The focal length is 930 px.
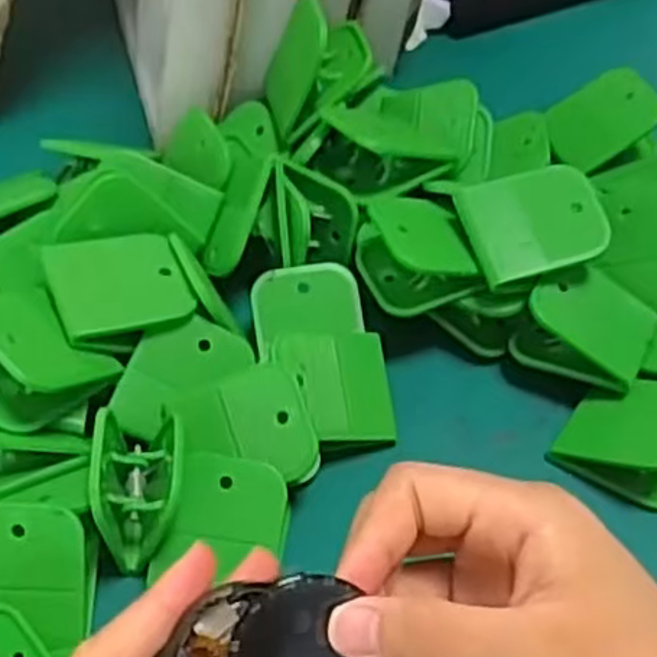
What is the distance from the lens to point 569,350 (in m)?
0.393

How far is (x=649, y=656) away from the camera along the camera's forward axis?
8.79 inches

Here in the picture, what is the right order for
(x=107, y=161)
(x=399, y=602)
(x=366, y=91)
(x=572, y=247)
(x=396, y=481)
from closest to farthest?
(x=399, y=602), (x=396, y=481), (x=572, y=247), (x=107, y=161), (x=366, y=91)

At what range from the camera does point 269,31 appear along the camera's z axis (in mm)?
466

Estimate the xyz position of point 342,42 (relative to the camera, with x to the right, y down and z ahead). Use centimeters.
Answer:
(0.7, -13.2, 46.6)

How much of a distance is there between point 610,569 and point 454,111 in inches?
10.80

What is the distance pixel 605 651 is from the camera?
219 mm

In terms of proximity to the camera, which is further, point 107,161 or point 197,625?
point 107,161

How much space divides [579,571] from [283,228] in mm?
226

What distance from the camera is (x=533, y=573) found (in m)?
0.233

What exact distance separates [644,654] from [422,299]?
0.673 ft

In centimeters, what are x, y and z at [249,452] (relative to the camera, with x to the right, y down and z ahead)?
(-3.1, 4.8, 35.2)

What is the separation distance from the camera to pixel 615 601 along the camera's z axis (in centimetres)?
22.9

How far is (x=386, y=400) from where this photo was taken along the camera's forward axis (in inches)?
15.37

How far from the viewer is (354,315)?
0.406 meters

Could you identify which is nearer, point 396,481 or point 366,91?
point 396,481

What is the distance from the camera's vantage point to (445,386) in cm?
41.3

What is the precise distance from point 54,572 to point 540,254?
0.740ft

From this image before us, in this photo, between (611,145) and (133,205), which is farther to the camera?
(611,145)

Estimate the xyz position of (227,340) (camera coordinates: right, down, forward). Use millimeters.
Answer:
(-42, 6, 382)

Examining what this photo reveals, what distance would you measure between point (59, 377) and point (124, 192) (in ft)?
0.313

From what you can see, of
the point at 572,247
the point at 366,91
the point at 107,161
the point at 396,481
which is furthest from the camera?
the point at 366,91

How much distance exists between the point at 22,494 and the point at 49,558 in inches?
1.13
